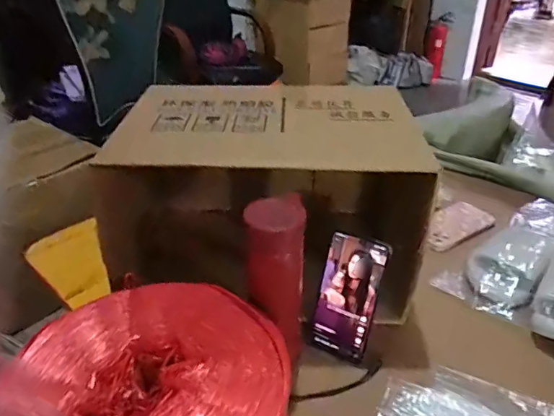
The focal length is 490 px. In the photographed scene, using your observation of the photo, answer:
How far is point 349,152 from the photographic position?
0.608m

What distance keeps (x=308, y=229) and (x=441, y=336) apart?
1.037 feet

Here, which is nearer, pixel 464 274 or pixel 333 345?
pixel 333 345

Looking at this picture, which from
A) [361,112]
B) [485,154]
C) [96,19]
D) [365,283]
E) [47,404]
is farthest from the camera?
[96,19]

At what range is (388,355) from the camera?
643 mm

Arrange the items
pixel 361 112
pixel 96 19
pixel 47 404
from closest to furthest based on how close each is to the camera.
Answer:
1. pixel 47 404
2. pixel 361 112
3. pixel 96 19

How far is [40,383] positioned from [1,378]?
0.038 m

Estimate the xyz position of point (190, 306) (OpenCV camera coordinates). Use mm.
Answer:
(-94, 107, 530)

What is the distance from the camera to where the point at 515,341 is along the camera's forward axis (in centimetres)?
68.8

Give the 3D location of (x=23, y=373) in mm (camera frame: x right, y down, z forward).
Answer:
(-239, 156, 459)

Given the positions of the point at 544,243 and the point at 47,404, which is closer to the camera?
the point at 47,404

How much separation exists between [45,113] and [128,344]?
1.641 m

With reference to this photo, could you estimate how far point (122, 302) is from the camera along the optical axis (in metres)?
0.544

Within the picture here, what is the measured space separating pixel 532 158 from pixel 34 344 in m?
1.144

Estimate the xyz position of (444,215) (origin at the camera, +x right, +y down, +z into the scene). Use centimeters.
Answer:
(31.3, 1.4, 91.2)

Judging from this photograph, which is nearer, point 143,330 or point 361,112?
point 143,330

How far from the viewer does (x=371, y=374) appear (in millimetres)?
616

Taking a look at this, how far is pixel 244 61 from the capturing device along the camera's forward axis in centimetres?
269.0

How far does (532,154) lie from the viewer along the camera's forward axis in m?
1.183

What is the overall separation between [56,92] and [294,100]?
1.493 meters

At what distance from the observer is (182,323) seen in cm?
51.3

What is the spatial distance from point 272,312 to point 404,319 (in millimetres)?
221

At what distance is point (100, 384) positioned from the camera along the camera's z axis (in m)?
0.459
